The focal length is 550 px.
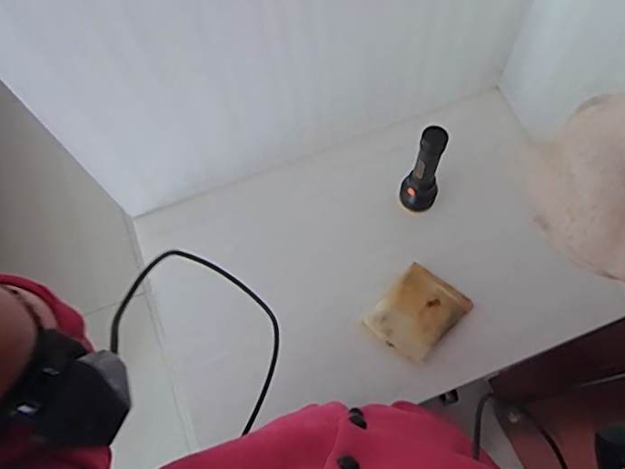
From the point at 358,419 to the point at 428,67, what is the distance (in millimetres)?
480

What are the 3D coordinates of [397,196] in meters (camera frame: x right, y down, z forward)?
(0.116, -0.051, 0.741)

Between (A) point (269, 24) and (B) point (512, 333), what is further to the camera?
(B) point (512, 333)

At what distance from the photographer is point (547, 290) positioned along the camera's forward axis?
67.9 cm

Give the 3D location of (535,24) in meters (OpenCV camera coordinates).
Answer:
(0.276, -0.260, 0.668)

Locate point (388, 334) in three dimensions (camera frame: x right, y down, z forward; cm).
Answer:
(9.3, 12.2, 66.2)

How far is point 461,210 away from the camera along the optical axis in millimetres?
726

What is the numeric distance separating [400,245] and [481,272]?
111 millimetres

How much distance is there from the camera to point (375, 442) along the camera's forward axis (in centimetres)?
35.7

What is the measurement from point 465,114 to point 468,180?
10.7 centimetres

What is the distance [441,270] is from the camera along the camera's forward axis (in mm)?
712

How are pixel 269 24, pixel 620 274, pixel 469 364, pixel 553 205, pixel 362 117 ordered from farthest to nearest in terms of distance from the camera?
1. pixel 362 117
2. pixel 469 364
3. pixel 269 24
4. pixel 553 205
5. pixel 620 274

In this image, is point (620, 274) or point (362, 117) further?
point (362, 117)

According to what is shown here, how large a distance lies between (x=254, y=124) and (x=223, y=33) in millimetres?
153

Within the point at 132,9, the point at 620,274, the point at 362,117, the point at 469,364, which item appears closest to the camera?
the point at 620,274

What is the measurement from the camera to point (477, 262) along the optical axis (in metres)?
0.705

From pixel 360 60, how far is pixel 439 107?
0.630 feet

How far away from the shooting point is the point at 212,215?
2.476 ft

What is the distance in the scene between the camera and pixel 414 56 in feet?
2.197

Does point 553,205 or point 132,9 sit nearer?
point 553,205

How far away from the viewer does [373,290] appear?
2.386ft

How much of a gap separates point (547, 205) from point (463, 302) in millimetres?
263

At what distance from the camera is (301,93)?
0.655 metres
